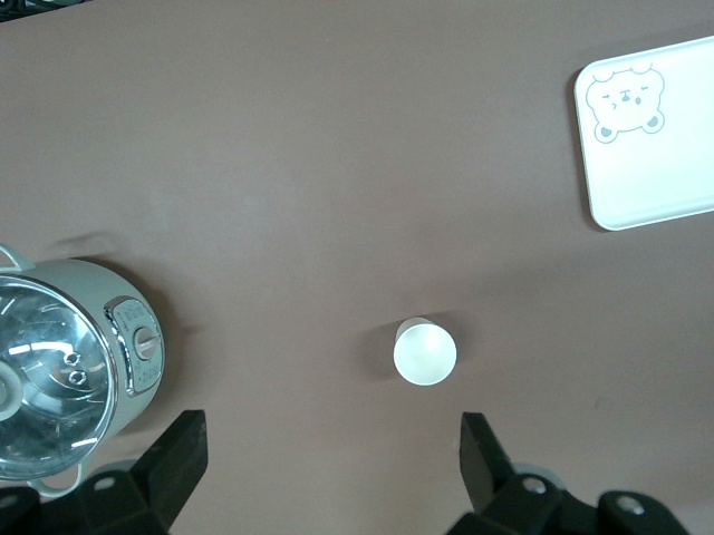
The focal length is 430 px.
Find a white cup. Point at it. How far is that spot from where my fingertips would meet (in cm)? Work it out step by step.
Where the fingertips would meet: at (333, 435), depth ≈ 16.4 cm
White cup: at (425, 350), depth ≈ 52.5 cm
Forward = object depth - fingertip depth = 52.5 - 16.4 = 36.1 cm
Right of the fingertips ≈ 8.9 cm
Down from the fingertips ≈ 3.3 cm
Distance = sqrt(forward^2 + right^2 + down^2) = sqrt(36.1^2 + 8.9^2 + 3.3^2) = 37.3 cm
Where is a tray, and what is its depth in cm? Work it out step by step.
Pixel: (643, 103)
Edges: (641, 52), (665, 220)
Size in pixels = sqrt((665 - 641)^2 + (220 - 52)^2) = 170 px
Real size ≈ 22.1 cm
Depth = focal length * real size / size in pixels = 430 * 22.1 / 170 = 55.9 cm
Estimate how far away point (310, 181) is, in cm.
58.1
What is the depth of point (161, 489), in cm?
11.9
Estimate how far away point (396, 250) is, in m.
0.593
